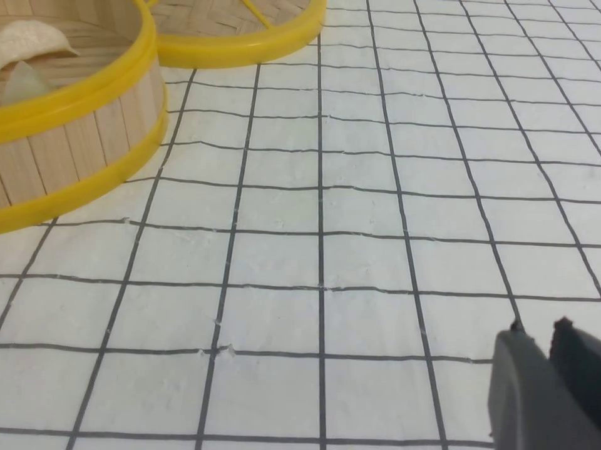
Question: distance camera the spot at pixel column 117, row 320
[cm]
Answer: approx. 26.3 cm

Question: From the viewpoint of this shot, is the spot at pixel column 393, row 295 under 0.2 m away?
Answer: no

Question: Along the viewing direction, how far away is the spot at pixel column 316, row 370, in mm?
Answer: approx. 246 mm

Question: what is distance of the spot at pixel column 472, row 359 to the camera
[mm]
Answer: approx. 253 mm

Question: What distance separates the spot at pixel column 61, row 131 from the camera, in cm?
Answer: approx. 28.9 cm

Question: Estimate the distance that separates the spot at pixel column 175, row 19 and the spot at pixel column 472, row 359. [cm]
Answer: approx. 34.6 cm

